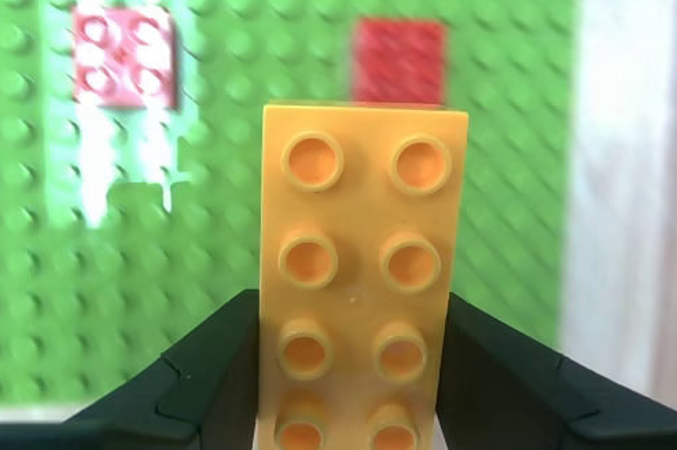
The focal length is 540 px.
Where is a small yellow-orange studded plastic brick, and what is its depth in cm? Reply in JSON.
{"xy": [363, 181], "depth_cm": 8.7}
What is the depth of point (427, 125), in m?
0.086
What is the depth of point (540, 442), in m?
0.064
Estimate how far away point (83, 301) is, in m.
0.207
